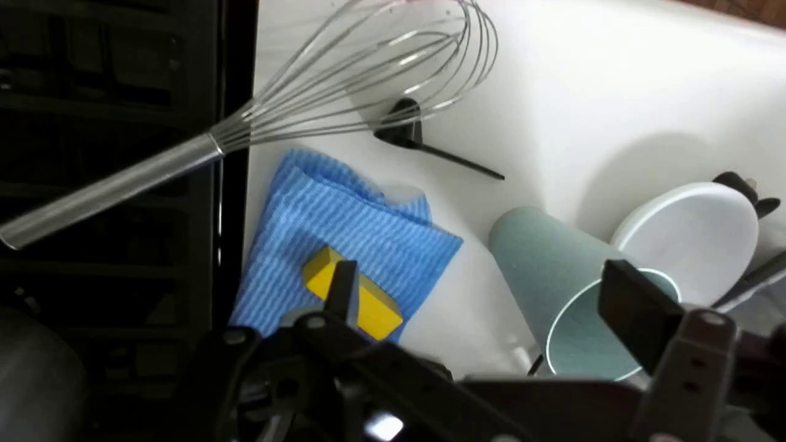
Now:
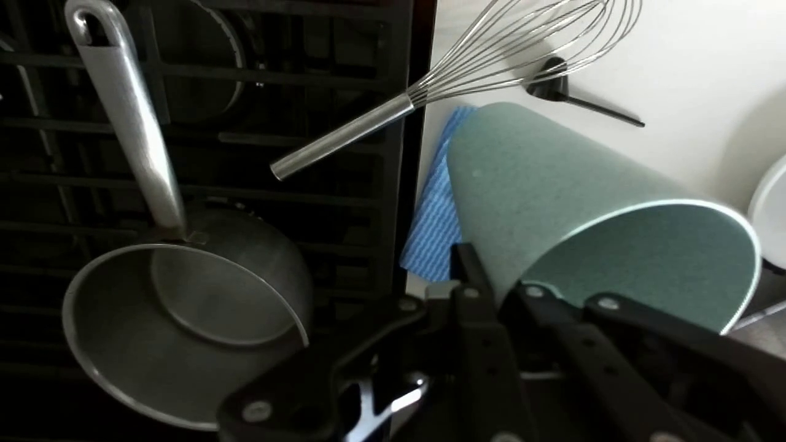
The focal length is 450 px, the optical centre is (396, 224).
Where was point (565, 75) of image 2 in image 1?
[417, 121]
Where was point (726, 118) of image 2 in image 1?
[580, 174]
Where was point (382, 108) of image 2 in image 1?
[176, 152]
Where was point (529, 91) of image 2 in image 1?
[378, 136]
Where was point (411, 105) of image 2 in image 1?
[219, 150]
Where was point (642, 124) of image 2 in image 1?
[502, 177]
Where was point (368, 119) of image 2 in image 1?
[155, 166]
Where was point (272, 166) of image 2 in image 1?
[3, 229]
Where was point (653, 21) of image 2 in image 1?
[509, 68]
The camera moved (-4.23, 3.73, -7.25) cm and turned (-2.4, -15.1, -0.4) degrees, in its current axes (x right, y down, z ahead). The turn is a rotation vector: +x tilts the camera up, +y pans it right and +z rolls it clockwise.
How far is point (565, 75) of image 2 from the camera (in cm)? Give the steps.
In image 1: (417, 121)
Lens distortion: small
Without the rotation = (417, 121) rotated by (2.4, 15.1, 0.4) degrees = (542, 96)
Shift in x = 542 - 565 = -23 px
Pixels from centre = 542 - 396 = 146 px
Depth = (focal length * move right - pixels from centre * move ahead) / shift = (450 * (-4.23) - 146 * (-7.25)) / (-23) = (-1903.5 - (-1058.5)) / (-23) = -845 / (-23) = 36.7 cm
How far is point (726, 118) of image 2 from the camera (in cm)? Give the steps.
In image 1: (580, 174)
Lens distortion: small
Without the rotation = (580, 174) rotated by (2.4, 15.1, 0.4) degrees = (742, 147)
Shift in y = 147 - 118 = 29 px
Pixels from centre = 147 - 224 = -77 px
Depth = (focal length * move down - pixels from centre * move ahead) / shift = (450 * 3.73 - (-77) * (-7.25)) / 29 = (1678.5 - 558.25) / 29 = 1120.25 / 29 = 38.6 cm
